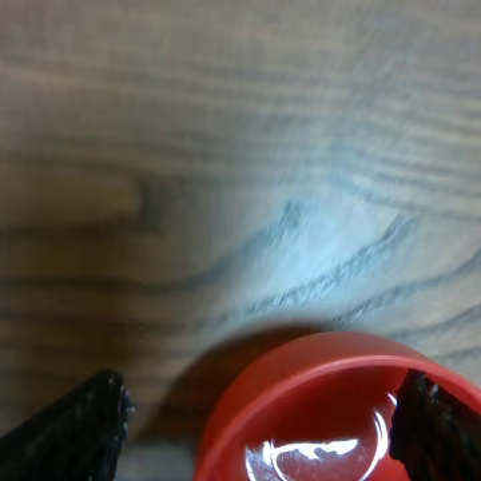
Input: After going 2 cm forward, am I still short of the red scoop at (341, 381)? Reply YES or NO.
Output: NO.
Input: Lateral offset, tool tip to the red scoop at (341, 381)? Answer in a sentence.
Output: Centering the tool tip on the red scoop at (341, 381) calls for a sideways translation of 18 mm right.
